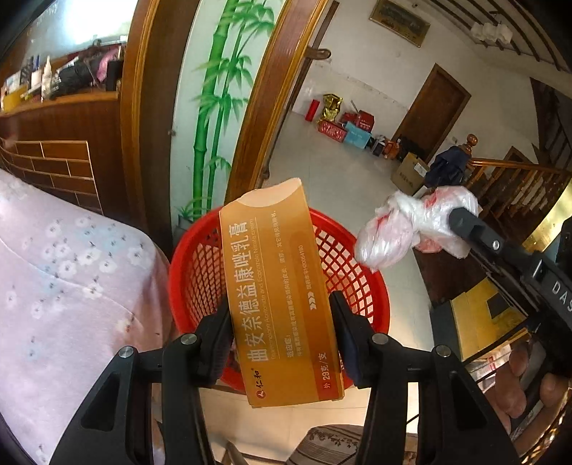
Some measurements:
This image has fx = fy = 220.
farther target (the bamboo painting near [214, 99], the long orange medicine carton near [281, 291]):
The bamboo painting
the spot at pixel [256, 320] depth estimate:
0.087 m
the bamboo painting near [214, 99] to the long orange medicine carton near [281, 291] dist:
0.460 m
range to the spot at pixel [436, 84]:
2.555 m
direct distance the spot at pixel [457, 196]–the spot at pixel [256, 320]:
0.147 m
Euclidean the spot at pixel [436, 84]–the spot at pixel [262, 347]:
4.513 m
